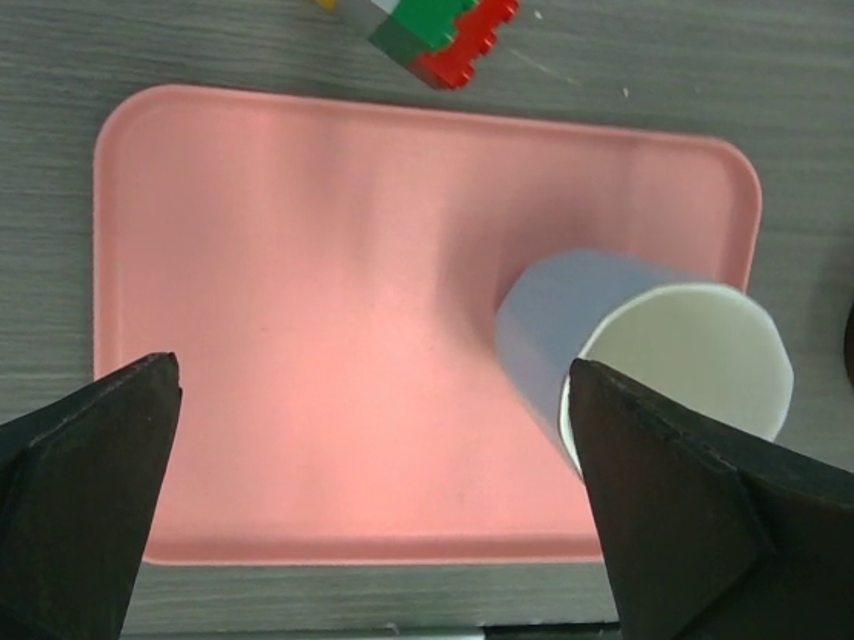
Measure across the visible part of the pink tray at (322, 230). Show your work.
Physical size ≈ 22.5 cm
Edge pixels: (421, 562), (429, 111)
Size in pixels = √((429 − 421)² + (562 − 111)²) = 451 px
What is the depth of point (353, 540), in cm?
34.0
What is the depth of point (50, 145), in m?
0.281
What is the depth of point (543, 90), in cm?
30.6
